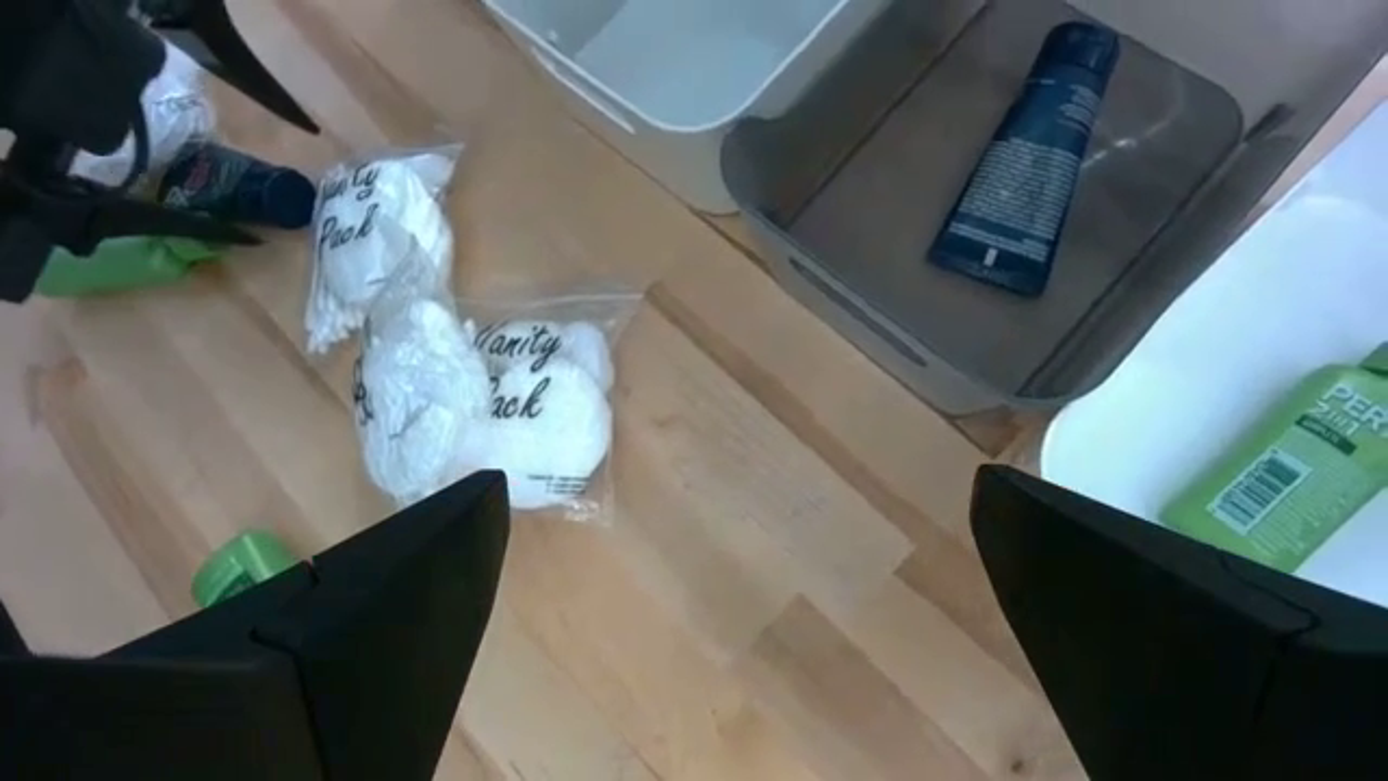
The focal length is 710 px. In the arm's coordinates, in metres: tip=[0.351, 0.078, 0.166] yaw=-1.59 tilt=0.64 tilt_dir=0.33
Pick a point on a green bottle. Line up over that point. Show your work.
Green bottle: at (1297, 476)
Where the gripper would land: (831, 539)
Error right in the picture ≈ 0.149 m
Error up in the picture ≈ 0.019 m
Picture right, in the arm's axes = (cos(yaw), sin(yaw)) = (cos(-1.59), sin(-1.59)) = (-0.019, -1.000)
Picture up, in the arm's axes = (-sin(yaw), cos(yaw)) = (1.000, -0.019)
Move = error right × picture right + error up × picture up = 0.149 × (-0.019, -1.000) + 0.019 × (1.000, -0.019) = (0.016, -0.149) m
Target = tip + move = (0.351, 0.078) + (0.016, -0.149) = (0.367, -0.071) m
Distance to move = √(0.016² + (-0.149)²) = 0.150 m
Lined up before moving (within 0.02 m)? 0.150 ≥ 0.02, so no
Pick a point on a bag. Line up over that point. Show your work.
Bag: at (378, 213)
Where the gripper would land: (831, 539)
Error right in the picture ≈ -0.188 m
Error up in the picture ≈ 0.140 m
Picture right, in the arm's axes = (cos(yaw), sin(yaw)) = (cos(-1.59), sin(-1.59)) = (-0.019, -1.000)
Picture up, in the arm's axes = (-sin(yaw), cos(yaw)) = (1.000, -0.019)
Move = error right × picture right + error up × picture up = -0.188 × (-0.019, -1.000) + 0.140 × (1.000, -0.019) = (0.144, 0.185) m
Target = tip + move = (0.351, 0.078) + (0.144, 0.185) = (0.495, 0.263) m
Distance to move = √(0.144² + 0.185²) = 0.234 m
Lined up before moving (within 0.02 m)? 0.234 ≥ 0.02, so no
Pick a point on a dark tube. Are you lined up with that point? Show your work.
Dark tube: at (1000, 237)
Where the gripper would land: (831, 539)
Error right in the picture ≈ 0.072 m
Error up in the picture ≈ 0.116 m
Picture right, in the arm's axes = (cos(yaw), sin(yaw)) = (cos(-1.59), sin(-1.59)) = (-0.019, -1.000)
Picture up, in the arm's axes = (-sin(yaw), cos(yaw)) = (1.000, -0.019)
Move = error right × picture right + error up × picture up = 0.072 × (-0.019, -1.000) + 0.116 × (1.000, -0.019) = (0.115, -0.074) m
Target = tip + move = (0.351, 0.078) + (0.115, -0.074) = (0.466, 0.004) m
Distance to move = √(0.115² + (-0.074)²) = 0.137 m
Lined up (within 0.02 m)? 0.137 ≥ 0.02, so no
